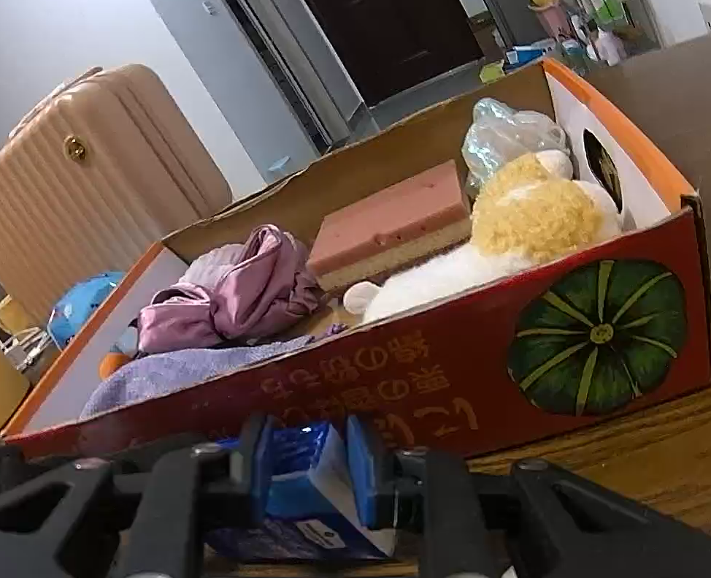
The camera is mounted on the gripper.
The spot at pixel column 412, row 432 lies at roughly 181 millimetres from the camera.
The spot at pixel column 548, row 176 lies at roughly 223 millimetres from the camera.
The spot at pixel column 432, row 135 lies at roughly 343 millimetres from the camera.
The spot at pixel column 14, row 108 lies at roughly 2787 millimetres from the camera.
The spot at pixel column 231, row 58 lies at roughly 2950 millimetres from the camera.
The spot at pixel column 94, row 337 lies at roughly 325 millimetres from the camera.
